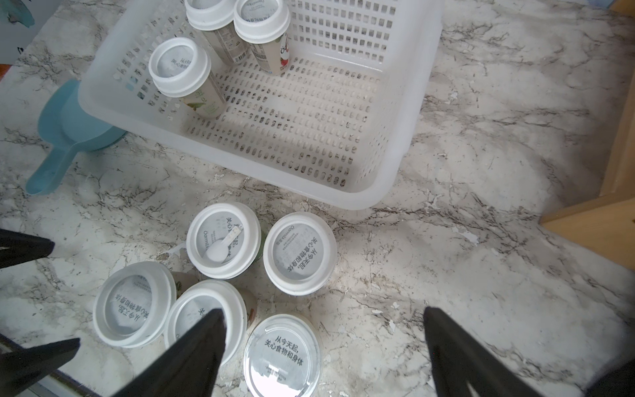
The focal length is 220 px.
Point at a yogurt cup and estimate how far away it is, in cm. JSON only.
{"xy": [179, 68], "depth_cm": 26.6}
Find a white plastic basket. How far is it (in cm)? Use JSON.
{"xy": [314, 130], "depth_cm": 31.9}
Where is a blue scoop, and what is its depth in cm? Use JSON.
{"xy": [71, 130], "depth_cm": 34.8}
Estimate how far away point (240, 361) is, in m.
0.254
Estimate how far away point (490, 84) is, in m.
0.322
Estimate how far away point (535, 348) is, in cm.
23.6
